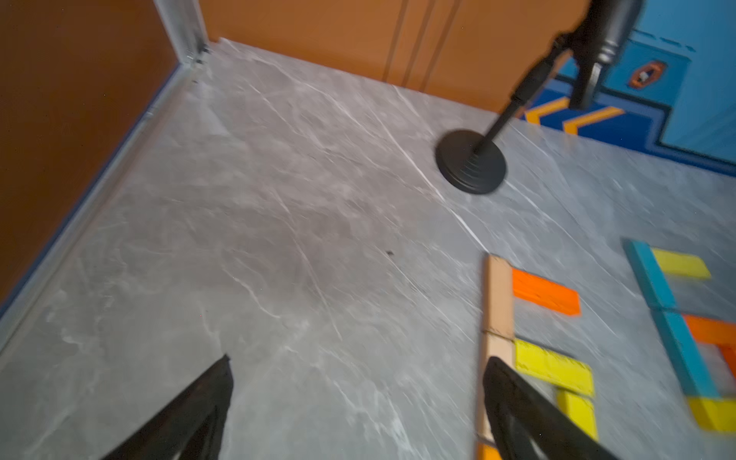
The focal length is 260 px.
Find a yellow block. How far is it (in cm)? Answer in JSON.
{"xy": [540, 363], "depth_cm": 27.4}
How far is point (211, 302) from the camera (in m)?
0.257
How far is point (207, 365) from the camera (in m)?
0.234
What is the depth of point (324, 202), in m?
0.332
